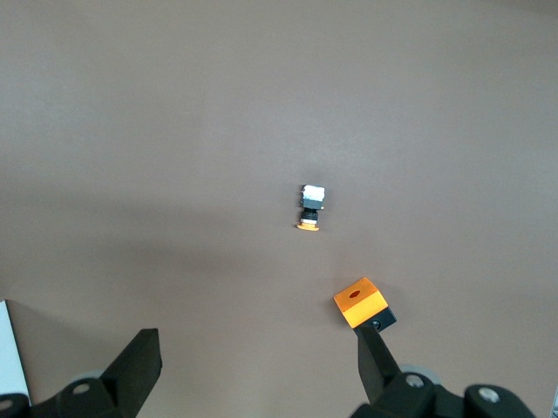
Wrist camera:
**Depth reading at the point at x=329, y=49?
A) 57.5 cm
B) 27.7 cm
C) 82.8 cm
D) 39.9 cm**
A

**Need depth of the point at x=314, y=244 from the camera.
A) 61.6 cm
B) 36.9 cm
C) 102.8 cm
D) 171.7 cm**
A

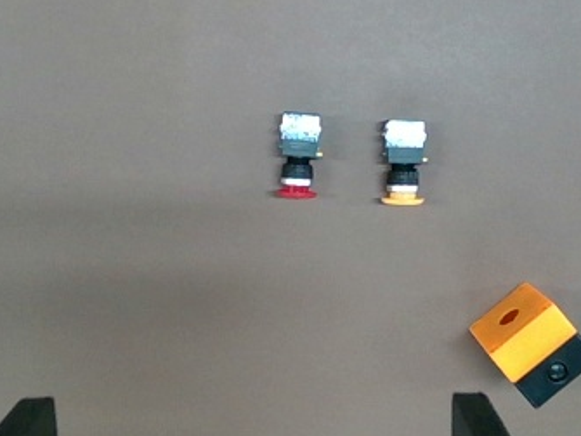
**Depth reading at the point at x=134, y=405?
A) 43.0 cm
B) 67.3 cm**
B

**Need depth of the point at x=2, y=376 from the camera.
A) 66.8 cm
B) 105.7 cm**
A

